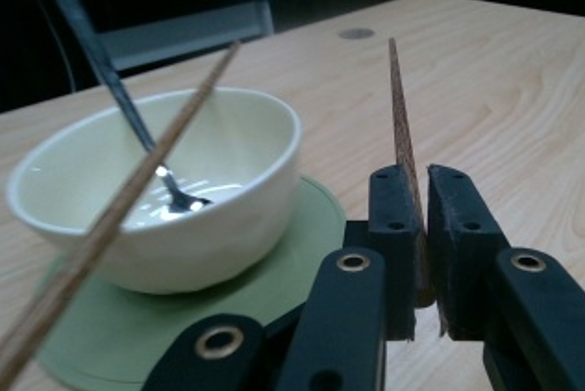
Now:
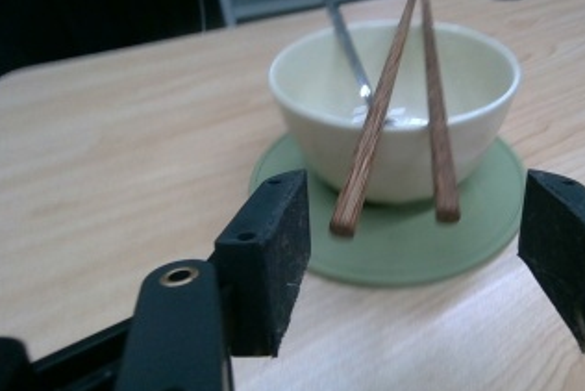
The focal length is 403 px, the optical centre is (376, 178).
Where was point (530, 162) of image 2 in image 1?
[355, 211]
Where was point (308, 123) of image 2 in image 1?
[45, 233]
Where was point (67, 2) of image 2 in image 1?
out of view
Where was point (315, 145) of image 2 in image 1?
[69, 253]
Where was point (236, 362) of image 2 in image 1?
out of view
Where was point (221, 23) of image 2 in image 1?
[93, 80]
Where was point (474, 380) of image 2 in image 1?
out of view
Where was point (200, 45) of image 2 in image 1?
[11, 124]
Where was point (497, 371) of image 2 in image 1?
out of view
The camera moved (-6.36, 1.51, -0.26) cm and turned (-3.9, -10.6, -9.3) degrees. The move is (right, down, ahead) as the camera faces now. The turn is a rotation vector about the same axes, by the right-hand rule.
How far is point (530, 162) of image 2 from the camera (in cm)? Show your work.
Same point in image 1: (355, 211)
Lens distortion: small
With the camera's turn undone = (355, 211) rotated by (3.9, 10.6, 9.3) degrees = (427, 186)
Parallax in x = 427 − 530 = -103 px
Pixels from centre = 427 − 376 = 51 px
Depth = (focal length × move right − pixels from centre × move ahead) / parallax = (403 × (-6.36) − 51 × (-0.26)) / (-103) = (-2563.08 − (-13.26)) / (-103) = -2549.82 / (-103) = 24.8 cm
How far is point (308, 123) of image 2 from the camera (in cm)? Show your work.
Same point in image 1: (45, 233)
Lens distortion: small
With the camera's turn undone = (45, 233) rotated by (3.9, 10.6, 9.3) degrees = (153, 159)
Parallax in x = 153 − 308 = -155 px
Pixels from centre = 153 − 376 = -223 px
Depth = (focal length × move right − pixels from centre × move ahead) / parallax = (403 × (-6.36) − (-223) × (-0.26)) / (-155) = (-2563.08 − 57.98) / (-155) = -2621.06 / (-155) = 16.9 cm
